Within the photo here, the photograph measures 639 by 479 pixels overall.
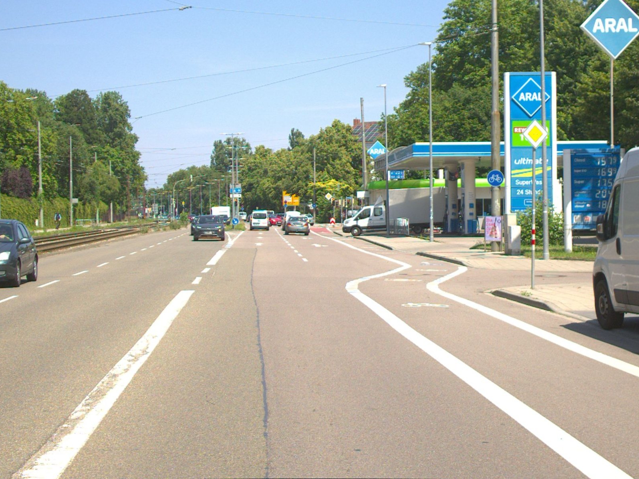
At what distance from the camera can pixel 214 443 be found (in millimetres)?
8978

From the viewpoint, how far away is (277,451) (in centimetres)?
874

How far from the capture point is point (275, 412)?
10247 millimetres

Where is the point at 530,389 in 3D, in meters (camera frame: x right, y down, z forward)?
(1.84, 1.30, 11.95)

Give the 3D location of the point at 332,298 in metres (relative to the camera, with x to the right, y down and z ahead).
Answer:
(0.22, 1.01, 23.60)

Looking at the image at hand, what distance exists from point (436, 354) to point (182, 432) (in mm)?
5557

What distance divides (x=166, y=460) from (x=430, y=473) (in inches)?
64.1

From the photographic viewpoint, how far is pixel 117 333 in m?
17.1

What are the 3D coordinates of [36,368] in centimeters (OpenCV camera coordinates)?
(-277, 126, 1343)

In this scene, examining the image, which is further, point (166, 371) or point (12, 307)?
point (12, 307)

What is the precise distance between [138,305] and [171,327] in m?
4.33

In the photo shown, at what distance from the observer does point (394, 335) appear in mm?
16916

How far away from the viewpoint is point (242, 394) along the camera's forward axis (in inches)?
451

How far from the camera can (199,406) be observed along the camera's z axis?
10666mm

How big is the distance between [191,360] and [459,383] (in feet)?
9.96

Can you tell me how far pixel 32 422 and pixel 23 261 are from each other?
19.8 meters

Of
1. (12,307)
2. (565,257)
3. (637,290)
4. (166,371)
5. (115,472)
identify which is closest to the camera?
(115,472)

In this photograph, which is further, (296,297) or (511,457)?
(296,297)

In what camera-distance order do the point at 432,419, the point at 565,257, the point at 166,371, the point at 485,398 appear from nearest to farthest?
the point at 432,419, the point at 485,398, the point at 166,371, the point at 565,257

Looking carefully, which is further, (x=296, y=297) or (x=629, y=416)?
(x=296, y=297)

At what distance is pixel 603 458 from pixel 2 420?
171 inches

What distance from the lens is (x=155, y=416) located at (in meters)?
10.1

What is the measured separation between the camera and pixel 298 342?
1580 centimetres
